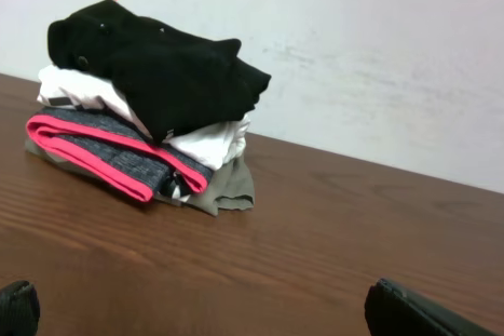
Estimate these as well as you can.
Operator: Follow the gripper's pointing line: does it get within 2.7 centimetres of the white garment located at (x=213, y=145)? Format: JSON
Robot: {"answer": false}
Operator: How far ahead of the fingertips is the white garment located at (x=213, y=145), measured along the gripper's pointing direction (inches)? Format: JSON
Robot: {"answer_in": 10.2}
